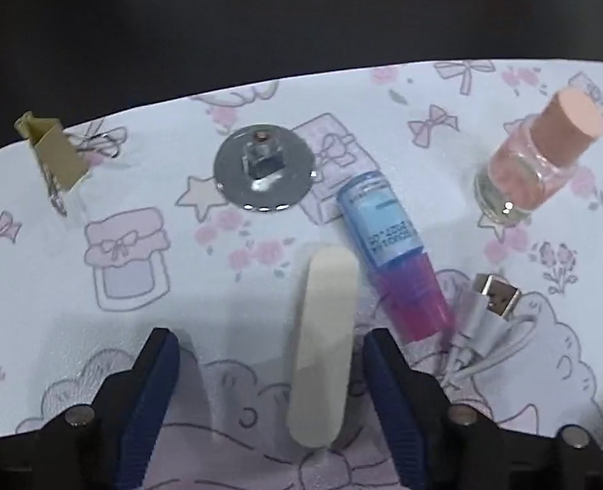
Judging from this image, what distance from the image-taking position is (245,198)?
5.67 inches

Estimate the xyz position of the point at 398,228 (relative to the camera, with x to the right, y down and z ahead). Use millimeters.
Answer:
(31, -5, 125)

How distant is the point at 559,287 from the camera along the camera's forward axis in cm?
14.4

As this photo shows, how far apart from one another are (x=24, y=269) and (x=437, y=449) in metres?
0.147

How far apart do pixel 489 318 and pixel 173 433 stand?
0.353 ft

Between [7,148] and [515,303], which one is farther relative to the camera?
[7,148]

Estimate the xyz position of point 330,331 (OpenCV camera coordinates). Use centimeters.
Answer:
(0.9, 2.7, 12.3)

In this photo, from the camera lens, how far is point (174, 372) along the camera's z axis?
11.4 centimetres

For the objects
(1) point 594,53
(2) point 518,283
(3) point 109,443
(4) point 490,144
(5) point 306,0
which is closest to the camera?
(3) point 109,443

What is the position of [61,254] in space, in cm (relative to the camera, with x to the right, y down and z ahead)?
(-8.8, 0.4, 13.1)

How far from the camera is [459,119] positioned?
170mm

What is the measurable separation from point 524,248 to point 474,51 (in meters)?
0.116

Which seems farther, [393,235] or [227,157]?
[227,157]

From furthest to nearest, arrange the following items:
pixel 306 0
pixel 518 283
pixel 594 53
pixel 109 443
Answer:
1. pixel 594 53
2. pixel 306 0
3. pixel 518 283
4. pixel 109 443

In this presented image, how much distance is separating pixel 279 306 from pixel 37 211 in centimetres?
10.2

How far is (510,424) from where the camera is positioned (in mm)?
123

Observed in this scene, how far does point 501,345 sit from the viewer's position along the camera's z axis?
0.133 m

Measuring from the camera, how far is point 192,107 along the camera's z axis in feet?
0.523

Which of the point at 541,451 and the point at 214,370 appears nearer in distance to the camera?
the point at 541,451

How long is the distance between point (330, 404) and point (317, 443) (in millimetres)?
13

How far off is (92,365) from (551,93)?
0.256m

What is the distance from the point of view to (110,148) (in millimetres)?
149

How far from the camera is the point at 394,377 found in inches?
3.73
